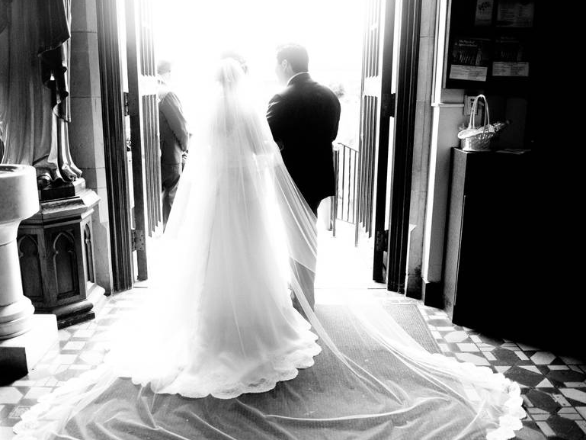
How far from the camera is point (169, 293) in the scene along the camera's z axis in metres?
2.97

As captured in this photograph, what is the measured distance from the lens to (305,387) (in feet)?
9.05

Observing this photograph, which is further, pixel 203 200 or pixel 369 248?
pixel 369 248

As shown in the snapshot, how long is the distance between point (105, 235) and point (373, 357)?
211 cm

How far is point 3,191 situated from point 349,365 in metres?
1.97

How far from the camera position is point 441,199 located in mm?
3823

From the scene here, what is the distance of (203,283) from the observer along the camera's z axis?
2.89 meters

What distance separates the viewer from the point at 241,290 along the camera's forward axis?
2.90 meters

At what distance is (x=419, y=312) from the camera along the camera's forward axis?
385 cm

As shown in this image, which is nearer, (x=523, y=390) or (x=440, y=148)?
(x=523, y=390)

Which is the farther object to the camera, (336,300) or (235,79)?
(336,300)

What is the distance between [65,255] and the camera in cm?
357

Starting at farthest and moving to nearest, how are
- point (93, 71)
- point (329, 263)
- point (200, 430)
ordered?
point (329, 263), point (93, 71), point (200, 430)

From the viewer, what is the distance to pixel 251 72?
323cm

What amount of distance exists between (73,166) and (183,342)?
1553mm

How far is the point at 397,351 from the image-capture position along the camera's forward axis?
305 centimetres

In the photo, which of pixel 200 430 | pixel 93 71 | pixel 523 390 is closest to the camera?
pixel 200 430

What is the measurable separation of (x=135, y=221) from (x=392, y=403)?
251cm

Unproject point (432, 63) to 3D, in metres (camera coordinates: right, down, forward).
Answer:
(0.94, -1.05, 3.81)

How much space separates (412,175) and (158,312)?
204cm

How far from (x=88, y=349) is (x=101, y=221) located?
1051 mm

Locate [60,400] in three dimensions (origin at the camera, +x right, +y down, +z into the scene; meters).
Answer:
(-1.10, 0.85, 2.61)

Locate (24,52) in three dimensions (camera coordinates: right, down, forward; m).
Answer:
(-1.58, -0.98, 3.28)
